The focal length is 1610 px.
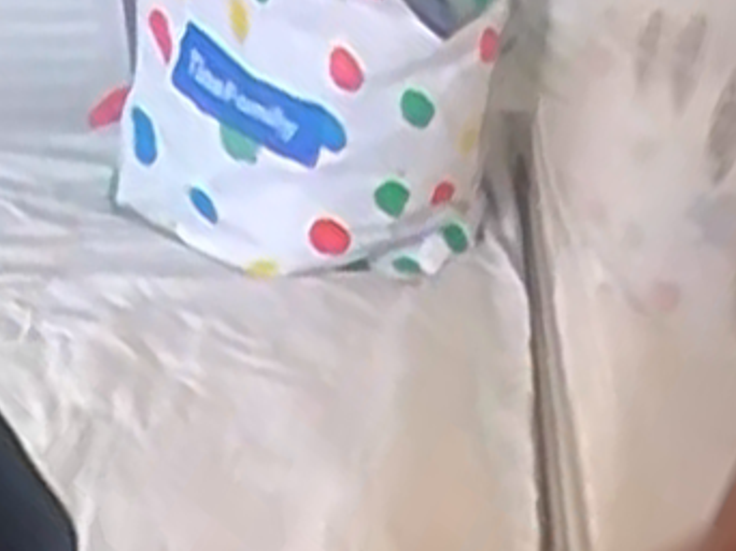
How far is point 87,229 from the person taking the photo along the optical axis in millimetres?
1533

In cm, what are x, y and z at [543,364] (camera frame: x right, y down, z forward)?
(13.6, 7.0, 126.7)

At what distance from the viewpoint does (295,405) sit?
1.145 m

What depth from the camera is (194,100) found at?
1.350 m

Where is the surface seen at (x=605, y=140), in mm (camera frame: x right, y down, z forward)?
(172, -97, 1187)

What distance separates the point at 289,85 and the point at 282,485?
0.379 m

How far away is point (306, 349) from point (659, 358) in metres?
0.270

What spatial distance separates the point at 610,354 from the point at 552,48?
499mm

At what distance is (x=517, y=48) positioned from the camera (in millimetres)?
1713

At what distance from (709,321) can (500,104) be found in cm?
61.0

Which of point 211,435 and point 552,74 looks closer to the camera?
point 211,435

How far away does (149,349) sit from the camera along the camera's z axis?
4.122 ft

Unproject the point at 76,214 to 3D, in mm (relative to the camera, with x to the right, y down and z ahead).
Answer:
(-284, -60, 1559)

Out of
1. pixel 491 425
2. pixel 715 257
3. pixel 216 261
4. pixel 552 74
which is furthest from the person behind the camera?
pixel 552 74

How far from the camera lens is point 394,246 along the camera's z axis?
141.8 centimetres

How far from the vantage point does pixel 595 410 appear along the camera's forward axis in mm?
1193

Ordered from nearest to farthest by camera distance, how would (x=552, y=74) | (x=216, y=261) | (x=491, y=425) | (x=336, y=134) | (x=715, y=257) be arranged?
(x=715, y=257), (x=491, y=425), (x=336, y=134), (x=216, y=261), (x=552, y=74)

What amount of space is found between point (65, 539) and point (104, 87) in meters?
1.982

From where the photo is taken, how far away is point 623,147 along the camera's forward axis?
45.84 inches

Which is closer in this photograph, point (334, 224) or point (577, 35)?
point (334, 224)

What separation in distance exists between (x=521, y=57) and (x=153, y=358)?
640 mm

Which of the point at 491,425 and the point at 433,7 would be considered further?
the point at 433,7

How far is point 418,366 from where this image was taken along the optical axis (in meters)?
1.203
